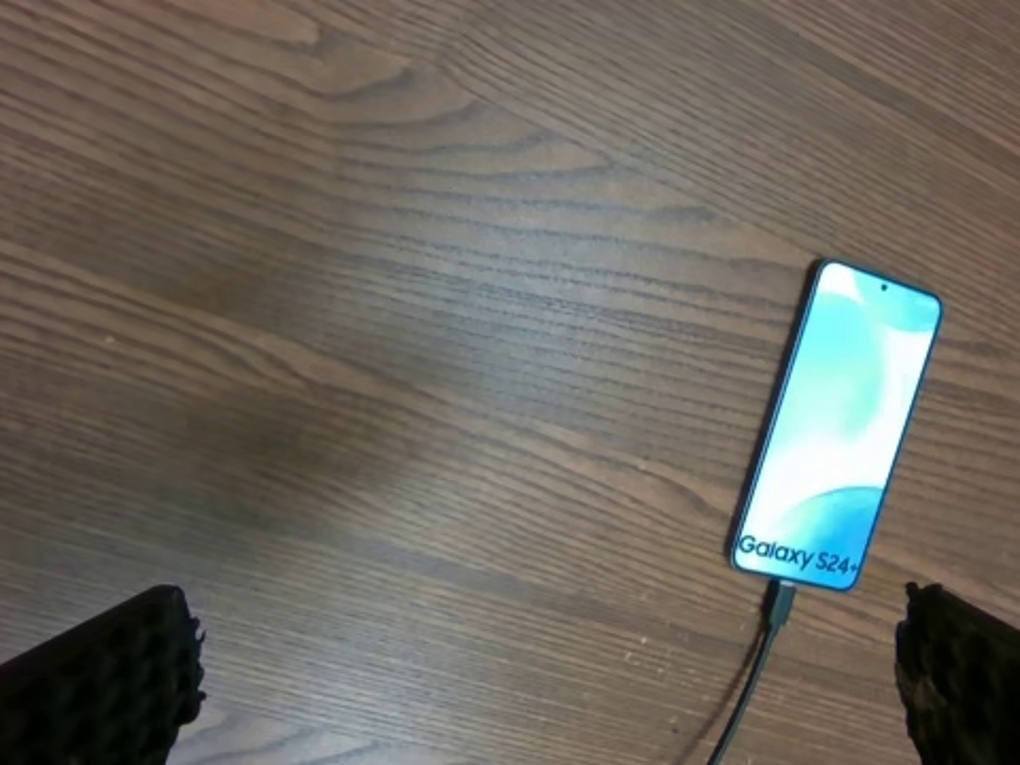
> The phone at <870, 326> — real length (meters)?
0.156 m.
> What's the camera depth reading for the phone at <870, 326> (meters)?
0.336 m.
